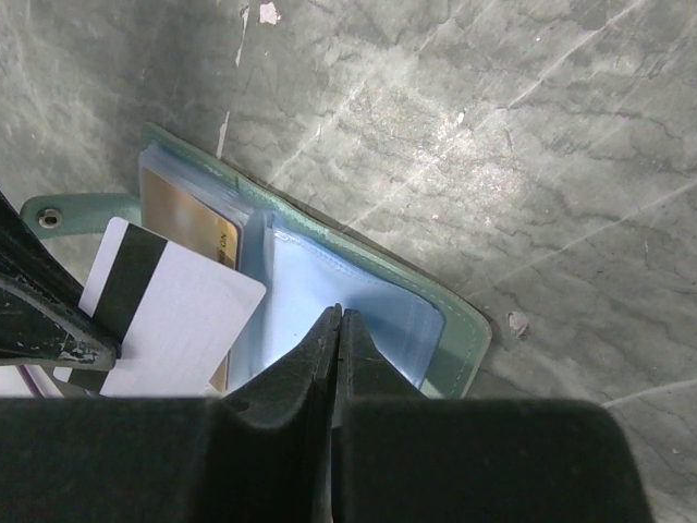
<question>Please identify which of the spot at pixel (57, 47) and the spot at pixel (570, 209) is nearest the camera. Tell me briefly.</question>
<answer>The nearer one is the spot at pixel (570, 209).</answer>
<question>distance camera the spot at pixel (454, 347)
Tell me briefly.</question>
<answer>5.3 inches, roughly.</answer>
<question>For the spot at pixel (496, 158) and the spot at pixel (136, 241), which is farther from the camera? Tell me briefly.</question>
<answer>Farther: the spot at pixel (136, 241)</answer>
